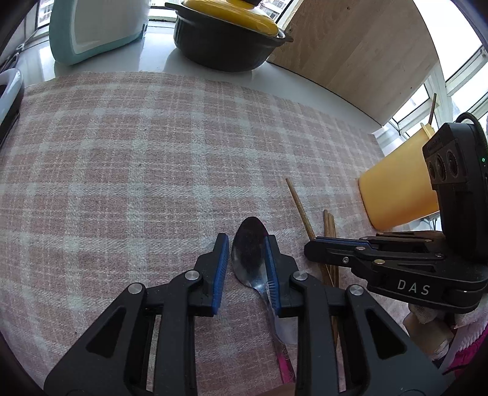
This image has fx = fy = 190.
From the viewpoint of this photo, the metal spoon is 126 mm away.
